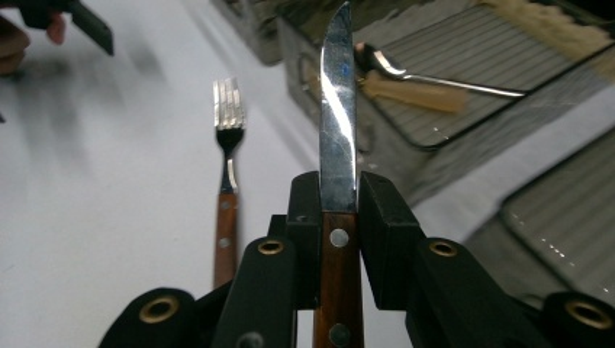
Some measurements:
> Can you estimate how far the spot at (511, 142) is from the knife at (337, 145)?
18.7 cm
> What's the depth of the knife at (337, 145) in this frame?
9.9 cm
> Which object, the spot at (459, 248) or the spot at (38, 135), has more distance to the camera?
the spot at (38, 135)
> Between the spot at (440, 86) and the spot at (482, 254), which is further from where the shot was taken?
the spot at (440, 86)
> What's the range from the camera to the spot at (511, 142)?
22.5 cm
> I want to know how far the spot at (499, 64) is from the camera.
28.7 cm
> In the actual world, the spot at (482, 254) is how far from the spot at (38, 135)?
34.5 cm
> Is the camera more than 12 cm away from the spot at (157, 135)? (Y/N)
Y
